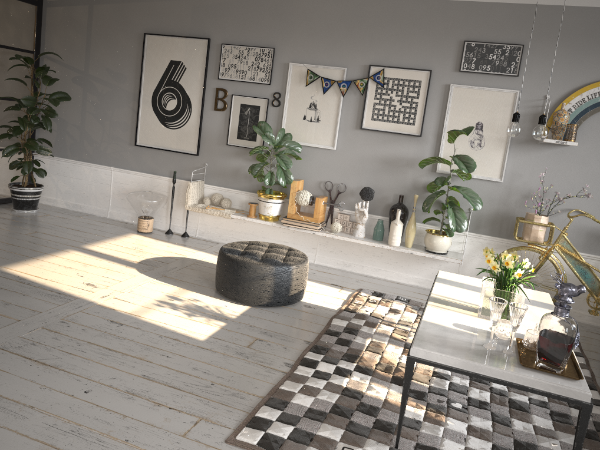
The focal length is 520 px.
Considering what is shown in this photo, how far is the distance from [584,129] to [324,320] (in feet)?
8.88

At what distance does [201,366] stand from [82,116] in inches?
165

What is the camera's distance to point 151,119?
5.69m

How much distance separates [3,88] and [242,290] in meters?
3.99

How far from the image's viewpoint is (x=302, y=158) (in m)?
5.20

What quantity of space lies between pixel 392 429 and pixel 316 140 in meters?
3.13

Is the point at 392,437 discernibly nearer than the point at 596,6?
Yes

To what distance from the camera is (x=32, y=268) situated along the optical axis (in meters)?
4.11

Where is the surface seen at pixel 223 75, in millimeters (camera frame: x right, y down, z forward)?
(-793, -1557, 5323)

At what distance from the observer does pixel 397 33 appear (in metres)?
4.71

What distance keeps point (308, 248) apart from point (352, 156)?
104 centimetres

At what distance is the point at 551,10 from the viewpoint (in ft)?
14.0

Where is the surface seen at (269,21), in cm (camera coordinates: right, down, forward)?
(-31, -204, 510)

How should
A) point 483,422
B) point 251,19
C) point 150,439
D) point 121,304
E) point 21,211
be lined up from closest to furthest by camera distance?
point 150,439, point 483,422, point 121,304, point 251,19, point 21,211

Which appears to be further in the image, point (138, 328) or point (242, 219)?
point (242, 219)

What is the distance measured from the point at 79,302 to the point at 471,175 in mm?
3323

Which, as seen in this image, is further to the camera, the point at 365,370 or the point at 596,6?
the point at 596,6

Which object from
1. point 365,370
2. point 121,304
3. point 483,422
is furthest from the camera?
point 121,304

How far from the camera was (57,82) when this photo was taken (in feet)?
19.9

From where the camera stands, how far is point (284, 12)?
503 centimetres

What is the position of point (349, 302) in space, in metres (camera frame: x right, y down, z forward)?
(0.40, 0.62, 4.25)

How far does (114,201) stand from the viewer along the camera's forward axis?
6.04 meters

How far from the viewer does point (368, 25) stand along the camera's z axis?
478cm
